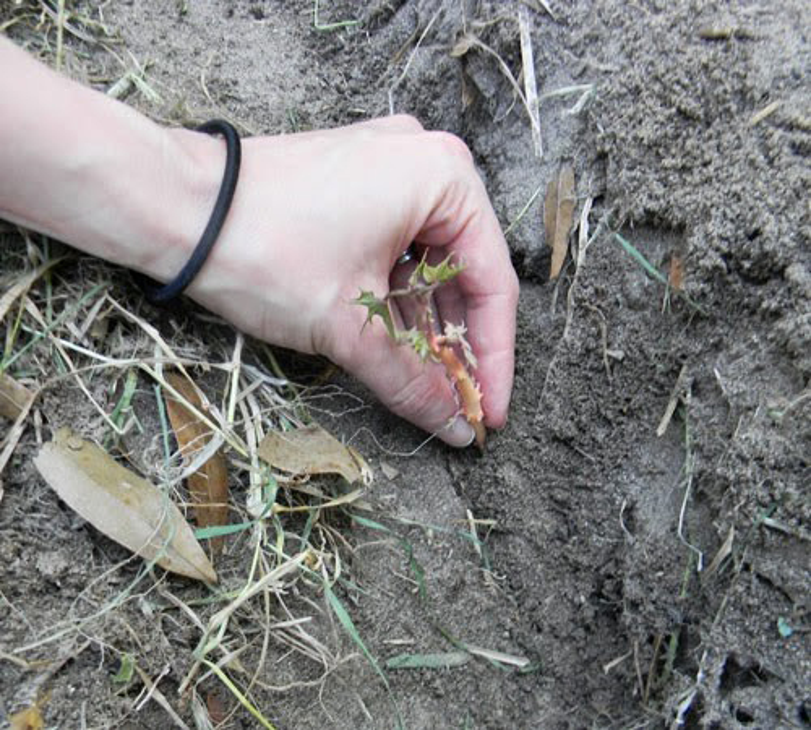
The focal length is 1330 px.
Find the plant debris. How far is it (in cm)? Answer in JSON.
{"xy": [122, 505], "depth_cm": 43.7}
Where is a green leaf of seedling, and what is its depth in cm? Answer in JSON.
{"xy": [437, 271], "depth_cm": 41.5}
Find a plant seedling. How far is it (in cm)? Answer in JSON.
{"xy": [433, 334], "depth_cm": 44.2}
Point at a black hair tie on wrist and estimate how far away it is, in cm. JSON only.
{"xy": [213, 219], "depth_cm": 44.2}
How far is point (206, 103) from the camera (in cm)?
52.4
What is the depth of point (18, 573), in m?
0.421
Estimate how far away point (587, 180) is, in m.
0.492
